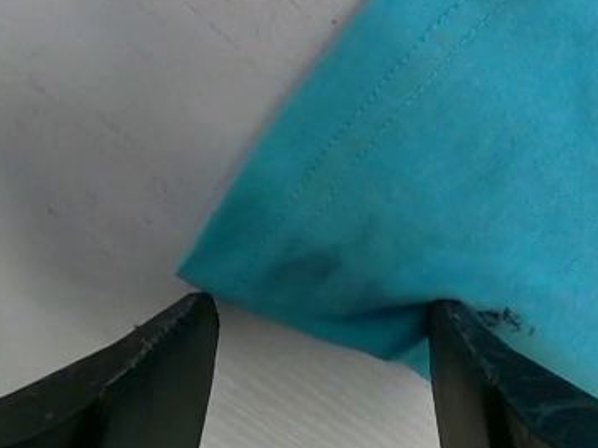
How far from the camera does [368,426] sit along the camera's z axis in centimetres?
16.3

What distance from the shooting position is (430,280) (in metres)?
0.145

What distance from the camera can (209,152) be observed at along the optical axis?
0.454 ft

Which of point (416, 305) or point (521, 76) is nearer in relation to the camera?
point (521, 76)

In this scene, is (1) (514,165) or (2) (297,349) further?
(2) (297,349)

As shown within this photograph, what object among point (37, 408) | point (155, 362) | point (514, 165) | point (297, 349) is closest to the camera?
point (37, 408)

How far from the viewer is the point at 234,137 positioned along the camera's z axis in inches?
5.38

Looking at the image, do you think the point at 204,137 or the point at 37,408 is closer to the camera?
the point at 37,408

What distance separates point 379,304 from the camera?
0.488 feet

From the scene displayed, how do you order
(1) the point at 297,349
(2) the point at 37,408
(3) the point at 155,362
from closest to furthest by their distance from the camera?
(2) the point at 37,408, (3) the point at 155,362, (1) the point at 297,349

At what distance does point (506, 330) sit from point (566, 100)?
0.176 feet

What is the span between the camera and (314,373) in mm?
158

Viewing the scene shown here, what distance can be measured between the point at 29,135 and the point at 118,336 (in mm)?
50

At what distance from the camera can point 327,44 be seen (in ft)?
0.418

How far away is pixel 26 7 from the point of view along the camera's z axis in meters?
0.130

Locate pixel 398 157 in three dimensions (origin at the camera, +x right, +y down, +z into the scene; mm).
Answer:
(20, -14, 135)

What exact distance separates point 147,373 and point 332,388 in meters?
0.065

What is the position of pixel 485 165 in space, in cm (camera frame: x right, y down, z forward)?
(3.8, -1.2, 13.4)

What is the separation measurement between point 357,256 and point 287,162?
26mm

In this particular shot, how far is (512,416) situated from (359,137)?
0.231 ft

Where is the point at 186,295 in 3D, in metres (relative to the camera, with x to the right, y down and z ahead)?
(-0.024, 0.016, 0.145)

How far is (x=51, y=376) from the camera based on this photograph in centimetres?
9.9

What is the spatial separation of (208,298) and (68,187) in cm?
3.8
